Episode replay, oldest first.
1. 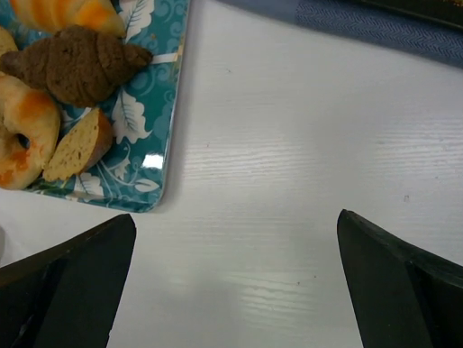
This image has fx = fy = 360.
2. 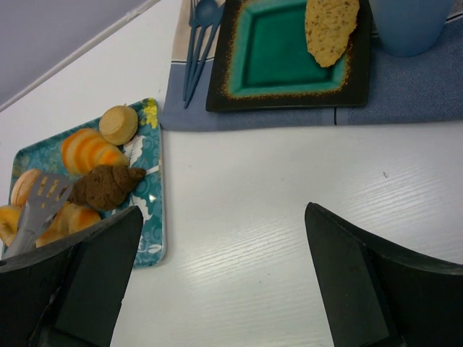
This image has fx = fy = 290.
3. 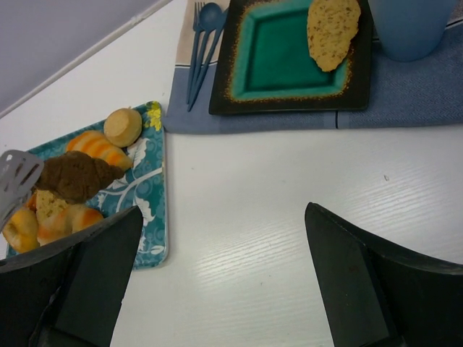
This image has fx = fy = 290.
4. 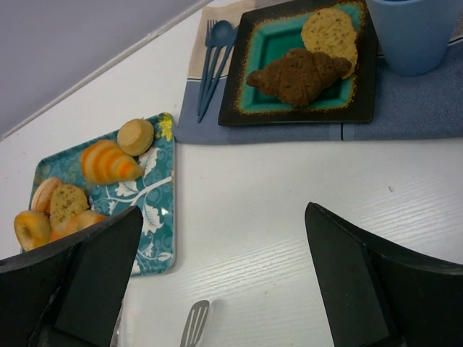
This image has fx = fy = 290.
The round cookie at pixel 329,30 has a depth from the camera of 36.6 centimetres.
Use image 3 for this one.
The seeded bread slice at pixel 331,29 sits 34.5 centimetres from the camera.
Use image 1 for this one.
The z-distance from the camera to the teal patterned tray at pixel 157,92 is 33.1 centimetres.
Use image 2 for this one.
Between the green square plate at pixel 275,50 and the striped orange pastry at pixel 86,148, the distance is 32.4 centimetres.
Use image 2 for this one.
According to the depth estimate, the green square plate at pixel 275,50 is 38.8 centimetres from the camera.
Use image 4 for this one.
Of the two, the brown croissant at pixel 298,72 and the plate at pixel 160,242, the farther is the plate.
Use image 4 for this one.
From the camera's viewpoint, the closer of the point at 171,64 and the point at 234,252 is the point at 234,252.
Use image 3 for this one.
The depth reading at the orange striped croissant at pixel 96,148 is 46.1 centimetres.
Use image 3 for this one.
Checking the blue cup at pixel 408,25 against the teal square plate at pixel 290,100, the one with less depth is the blue cup.
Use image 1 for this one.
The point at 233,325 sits 30.0 centimetres from the camera.
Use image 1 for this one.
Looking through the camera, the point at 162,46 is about 33.1 centimetres away.
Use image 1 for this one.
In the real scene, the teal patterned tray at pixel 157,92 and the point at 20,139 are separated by 16.9 centimetres, point to point.
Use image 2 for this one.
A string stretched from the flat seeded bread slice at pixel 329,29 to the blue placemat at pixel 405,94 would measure 11.8 centimetres.
